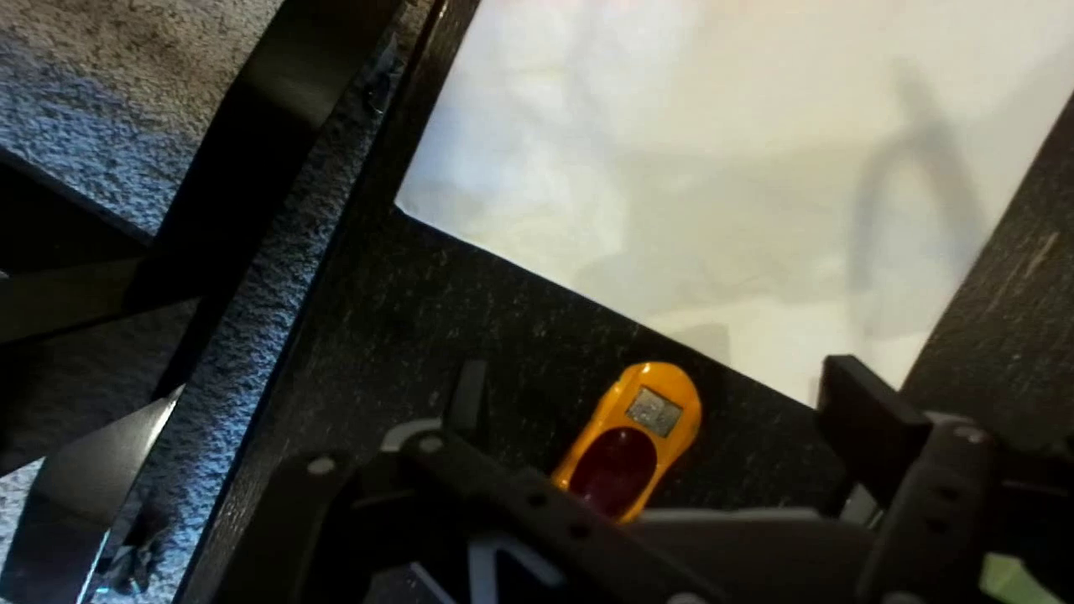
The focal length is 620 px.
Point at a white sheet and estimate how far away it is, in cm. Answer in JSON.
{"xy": [714, 210], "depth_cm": 18.5}
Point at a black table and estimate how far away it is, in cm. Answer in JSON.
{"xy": [403, 327], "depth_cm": 19.3}
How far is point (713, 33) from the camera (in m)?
0.177
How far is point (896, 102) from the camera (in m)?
0.180
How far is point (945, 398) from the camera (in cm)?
19.6
